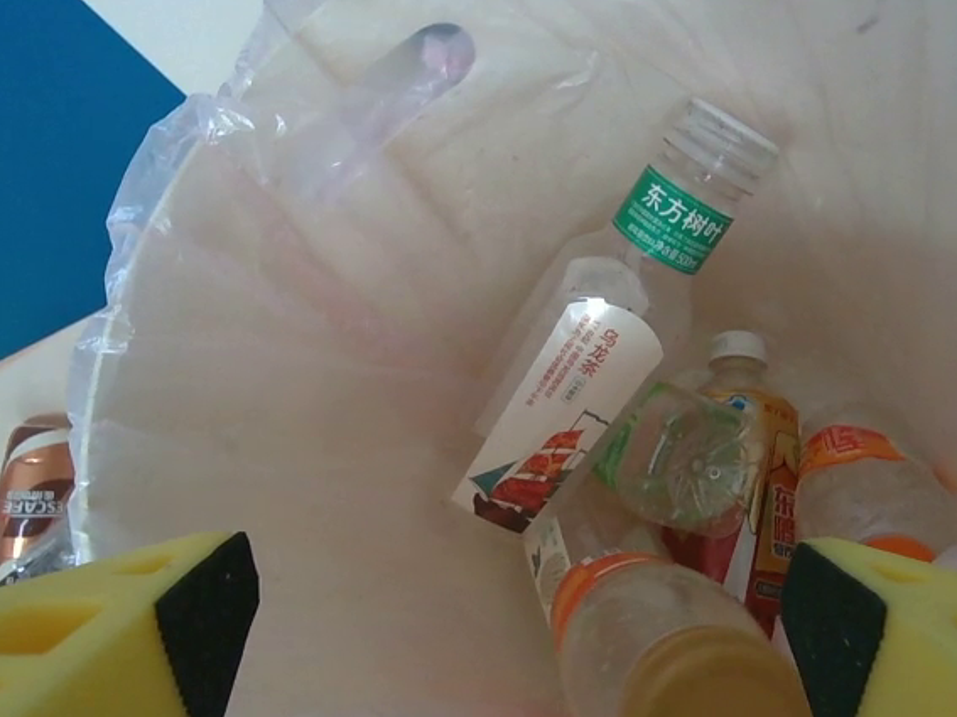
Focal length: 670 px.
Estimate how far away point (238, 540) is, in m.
0.091
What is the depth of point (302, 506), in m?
0.225
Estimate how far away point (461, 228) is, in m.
0.293
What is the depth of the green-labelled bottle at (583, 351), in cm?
26.7
